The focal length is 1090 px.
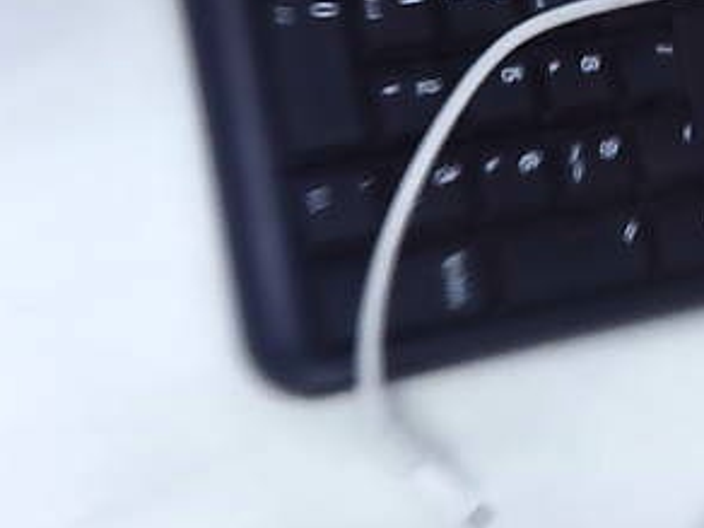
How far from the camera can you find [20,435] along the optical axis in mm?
220

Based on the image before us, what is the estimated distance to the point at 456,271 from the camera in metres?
0.231

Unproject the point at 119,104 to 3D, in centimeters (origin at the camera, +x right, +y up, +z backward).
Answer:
(-4.9, 3.4, -23.4)

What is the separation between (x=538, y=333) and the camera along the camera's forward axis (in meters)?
0.237

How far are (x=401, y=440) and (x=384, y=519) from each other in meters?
0.017

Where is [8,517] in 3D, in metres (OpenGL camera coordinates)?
(-0.065, -0.048, -0.218)

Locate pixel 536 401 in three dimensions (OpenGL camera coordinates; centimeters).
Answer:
(4.3, -3.2, -25.8)

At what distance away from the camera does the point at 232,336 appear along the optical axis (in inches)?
9.29

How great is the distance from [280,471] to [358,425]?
1.9cm

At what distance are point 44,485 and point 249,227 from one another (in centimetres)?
6.3

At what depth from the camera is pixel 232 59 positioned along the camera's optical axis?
226mm

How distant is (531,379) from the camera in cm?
25.8

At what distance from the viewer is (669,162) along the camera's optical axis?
9.64 inches

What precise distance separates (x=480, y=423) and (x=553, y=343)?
0.026 m

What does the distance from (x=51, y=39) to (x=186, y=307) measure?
63 millimetres

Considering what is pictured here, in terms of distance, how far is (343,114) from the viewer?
22.8 centimetres

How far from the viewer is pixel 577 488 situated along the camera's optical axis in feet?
0.849

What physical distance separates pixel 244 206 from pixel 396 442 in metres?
0.063
